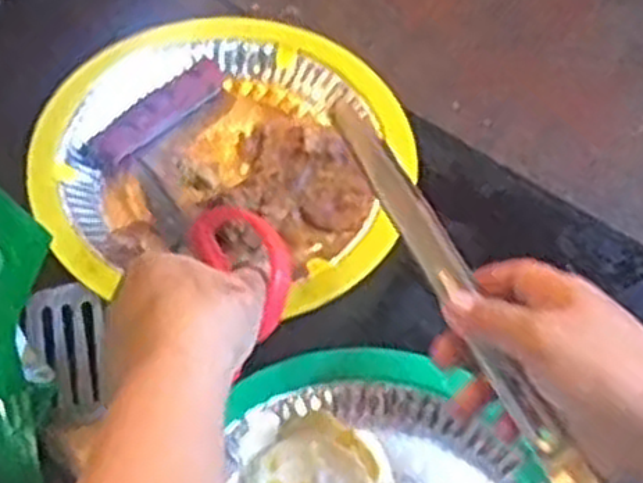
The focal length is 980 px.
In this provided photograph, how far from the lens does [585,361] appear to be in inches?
16.56

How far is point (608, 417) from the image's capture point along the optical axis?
417 millimetres

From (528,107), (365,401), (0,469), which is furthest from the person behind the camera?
(528,107)

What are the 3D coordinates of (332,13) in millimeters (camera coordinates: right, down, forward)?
(18, -386, 1662)

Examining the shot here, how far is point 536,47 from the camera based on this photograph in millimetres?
1594

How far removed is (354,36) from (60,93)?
1048mm

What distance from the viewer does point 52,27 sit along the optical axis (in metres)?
1.278

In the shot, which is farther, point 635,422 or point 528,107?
point 528,107

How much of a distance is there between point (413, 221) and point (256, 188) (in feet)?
0.559

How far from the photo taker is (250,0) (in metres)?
1.668

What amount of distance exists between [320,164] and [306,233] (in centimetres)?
5.4

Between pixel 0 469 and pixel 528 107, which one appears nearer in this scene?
pixel 0 469

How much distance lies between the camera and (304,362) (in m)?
0.587

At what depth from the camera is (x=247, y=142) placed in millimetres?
695

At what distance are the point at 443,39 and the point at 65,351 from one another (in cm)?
115.8

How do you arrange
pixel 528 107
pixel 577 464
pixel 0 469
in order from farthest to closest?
pixel 528 107
pixel 0 469
pixel 577 464

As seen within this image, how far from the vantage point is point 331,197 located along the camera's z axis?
0.665 metres

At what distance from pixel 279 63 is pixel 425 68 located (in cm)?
96.3

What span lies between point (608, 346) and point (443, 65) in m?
1.261

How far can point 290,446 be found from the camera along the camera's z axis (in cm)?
55.6

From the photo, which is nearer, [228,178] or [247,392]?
[247,392]

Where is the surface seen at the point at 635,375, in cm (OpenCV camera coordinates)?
(13.0, 5.6, 41.6)

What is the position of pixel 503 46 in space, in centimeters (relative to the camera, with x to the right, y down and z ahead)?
(29.3, -31.6, 160.5)
